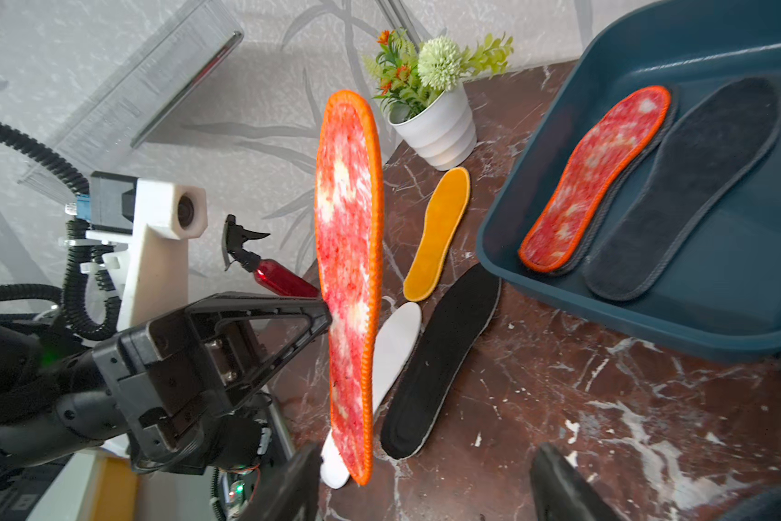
the white insole near (x=399, y=332) vs the dark felt insole near (x=715, y=144) nearer: the dark felt insole
the dark felt insole near (x=715, y=144) physical width: 7cm
the dark felt insole near (x=715, y=144) actual length: 25cm
